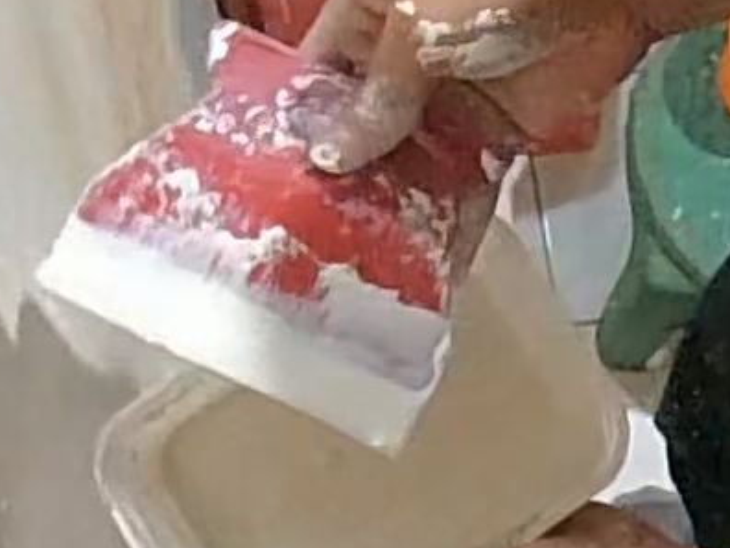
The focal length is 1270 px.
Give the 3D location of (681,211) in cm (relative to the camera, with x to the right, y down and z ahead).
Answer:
(28.6, -5.7, 113.8)

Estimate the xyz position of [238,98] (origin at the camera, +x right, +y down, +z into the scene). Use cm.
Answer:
(-4.1, -5.7, 42.0)

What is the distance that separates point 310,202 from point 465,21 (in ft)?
0.26

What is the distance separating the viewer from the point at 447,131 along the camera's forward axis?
0.42m

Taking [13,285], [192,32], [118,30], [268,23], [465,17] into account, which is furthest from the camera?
[268,23]

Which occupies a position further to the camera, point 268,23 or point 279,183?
point 268,23

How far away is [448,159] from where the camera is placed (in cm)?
42.1

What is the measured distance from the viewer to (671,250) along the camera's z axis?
45.12 inches

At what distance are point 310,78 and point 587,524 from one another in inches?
7.30

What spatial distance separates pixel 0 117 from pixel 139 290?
0.25m

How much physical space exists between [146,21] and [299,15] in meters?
0.22

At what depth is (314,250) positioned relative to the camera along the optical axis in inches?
16.01

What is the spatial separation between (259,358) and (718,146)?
83.9cm

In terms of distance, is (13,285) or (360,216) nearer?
(360,216)

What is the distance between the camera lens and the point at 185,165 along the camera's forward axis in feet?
1.35

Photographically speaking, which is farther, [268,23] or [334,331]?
[268,23]

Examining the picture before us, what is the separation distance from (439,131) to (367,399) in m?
0.09

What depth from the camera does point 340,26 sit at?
42.0 cm

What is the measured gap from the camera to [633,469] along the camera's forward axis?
1.31 meters

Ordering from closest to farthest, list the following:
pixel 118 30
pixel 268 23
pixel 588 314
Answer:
pixel 118 30 < pixel 268 23 < pixel 588 314

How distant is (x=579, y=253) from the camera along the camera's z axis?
1337mm

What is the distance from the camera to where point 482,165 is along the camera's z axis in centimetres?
42.1

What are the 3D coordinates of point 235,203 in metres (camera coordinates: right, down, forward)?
(-0.041, -0.022, 0.409)
